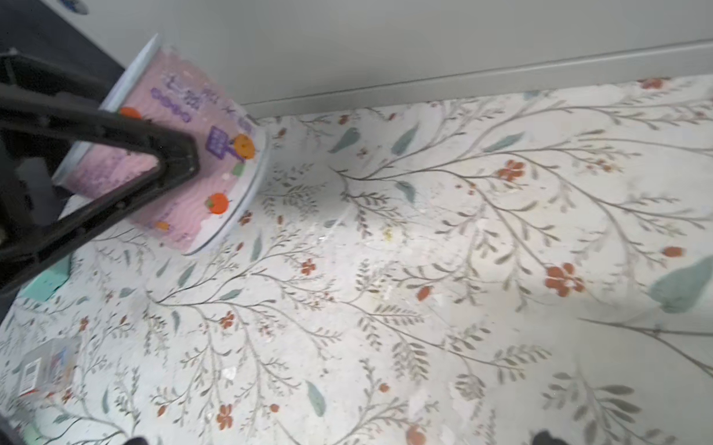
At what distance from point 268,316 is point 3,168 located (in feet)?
0.684

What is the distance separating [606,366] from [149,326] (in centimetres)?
38.3

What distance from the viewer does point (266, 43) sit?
0.326m

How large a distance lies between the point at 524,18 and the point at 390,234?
0.488ft

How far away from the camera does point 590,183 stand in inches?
9.05

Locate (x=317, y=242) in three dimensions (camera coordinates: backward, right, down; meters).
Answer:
(-0.319, -0.033, 0.016)

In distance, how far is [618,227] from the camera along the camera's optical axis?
21.2 centimetres

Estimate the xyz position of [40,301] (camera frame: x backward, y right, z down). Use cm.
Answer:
(-52.8, -43.9, 10.3)

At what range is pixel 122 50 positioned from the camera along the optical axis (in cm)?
41.5

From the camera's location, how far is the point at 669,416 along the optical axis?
170 mm

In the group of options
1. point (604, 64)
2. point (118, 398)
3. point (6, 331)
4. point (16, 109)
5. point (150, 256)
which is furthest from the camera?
point (6, 331)

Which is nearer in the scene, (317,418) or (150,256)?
(317,418)

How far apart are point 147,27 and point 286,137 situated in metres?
0.155

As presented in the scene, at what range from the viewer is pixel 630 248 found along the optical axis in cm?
20.5

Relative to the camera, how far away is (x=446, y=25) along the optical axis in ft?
0.831

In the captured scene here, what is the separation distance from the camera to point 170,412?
0.320 metres

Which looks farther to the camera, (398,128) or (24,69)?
(398,128)
